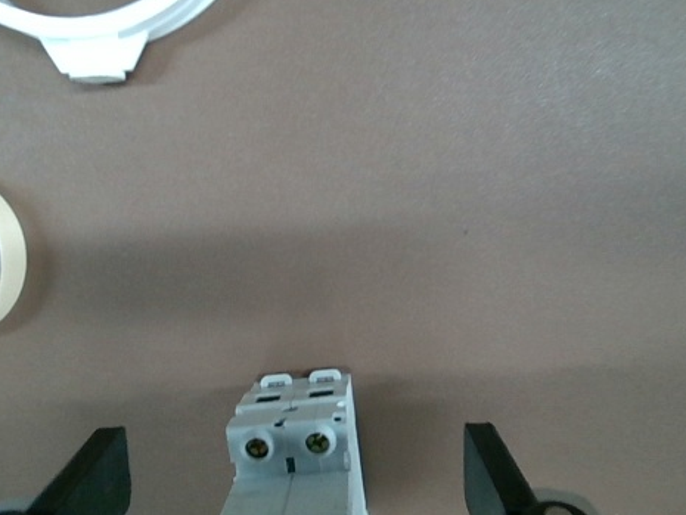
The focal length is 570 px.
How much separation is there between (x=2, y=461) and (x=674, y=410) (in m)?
0.250

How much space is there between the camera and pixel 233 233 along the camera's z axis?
0.666ft

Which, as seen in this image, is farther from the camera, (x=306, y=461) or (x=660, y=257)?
(x=660, y=257)

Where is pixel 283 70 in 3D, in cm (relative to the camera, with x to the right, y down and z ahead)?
(-2.0, -6.5, 19.3)

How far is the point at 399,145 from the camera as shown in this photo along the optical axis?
0.641 ft

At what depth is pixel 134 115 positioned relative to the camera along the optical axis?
0.198 metres

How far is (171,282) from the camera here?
20.7 centimetres

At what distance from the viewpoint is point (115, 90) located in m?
0.197

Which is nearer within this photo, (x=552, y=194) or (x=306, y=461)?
(x=306, y=461)

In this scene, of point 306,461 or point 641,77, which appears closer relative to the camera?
point 306,461

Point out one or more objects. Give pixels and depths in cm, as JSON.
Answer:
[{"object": "circuit breaker", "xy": [294, 499], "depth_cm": 15.6}]

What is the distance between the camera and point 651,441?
0.678 ft

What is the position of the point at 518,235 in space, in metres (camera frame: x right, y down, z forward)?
(0.061, -0.008, 0.198)

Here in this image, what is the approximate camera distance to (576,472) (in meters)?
0.210

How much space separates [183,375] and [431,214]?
0.108 m

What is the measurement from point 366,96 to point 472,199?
0.051m

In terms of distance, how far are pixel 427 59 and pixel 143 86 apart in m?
0.099

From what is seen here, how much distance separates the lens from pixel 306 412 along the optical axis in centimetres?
17.4
